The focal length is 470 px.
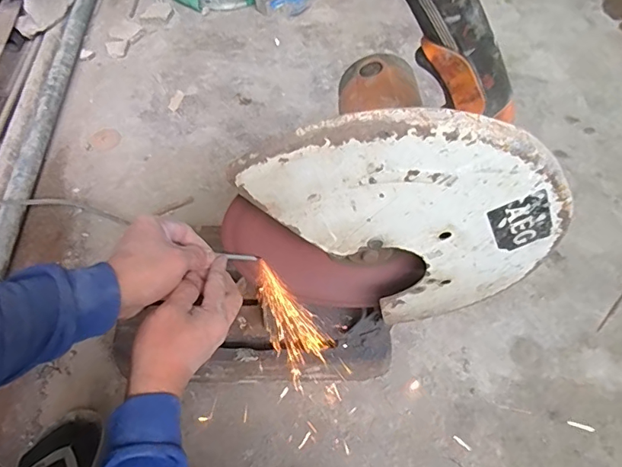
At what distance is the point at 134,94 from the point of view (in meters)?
1.168

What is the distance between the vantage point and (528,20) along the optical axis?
1.376 m

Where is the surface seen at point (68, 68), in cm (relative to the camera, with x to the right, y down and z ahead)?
(-63.4, -42.8, 117.8)

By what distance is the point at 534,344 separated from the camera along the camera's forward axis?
845mm

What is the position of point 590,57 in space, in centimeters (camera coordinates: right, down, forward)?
(70.3, -44.8, 128.1)

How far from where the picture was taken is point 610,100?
118.8 centimetres

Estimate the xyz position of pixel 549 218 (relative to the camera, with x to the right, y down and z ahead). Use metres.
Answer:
(0.214, -0.014, 0.454)

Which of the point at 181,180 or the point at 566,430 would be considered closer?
the point at 566,430

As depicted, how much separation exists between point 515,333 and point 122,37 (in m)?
1.202

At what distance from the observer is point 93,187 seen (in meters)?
1.005

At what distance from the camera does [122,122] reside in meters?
1.113

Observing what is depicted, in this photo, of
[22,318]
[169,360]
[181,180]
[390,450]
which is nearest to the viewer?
[22,318]

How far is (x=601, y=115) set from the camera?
3.816 feet

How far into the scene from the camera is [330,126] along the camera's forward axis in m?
0.359

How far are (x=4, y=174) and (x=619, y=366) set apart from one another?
3.976 feet

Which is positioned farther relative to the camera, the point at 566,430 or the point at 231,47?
the point at 231,47

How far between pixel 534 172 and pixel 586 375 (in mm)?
570

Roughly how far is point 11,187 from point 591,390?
1.126 meters

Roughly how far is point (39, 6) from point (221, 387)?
1.112 m

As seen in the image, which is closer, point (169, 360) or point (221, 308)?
point (169, 360)

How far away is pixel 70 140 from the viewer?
107.0cm

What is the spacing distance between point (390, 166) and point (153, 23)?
47.61 inches

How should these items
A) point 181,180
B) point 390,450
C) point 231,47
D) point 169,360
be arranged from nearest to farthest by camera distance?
point 169,360 < point 390,450 < point 181,180 < point 231,47
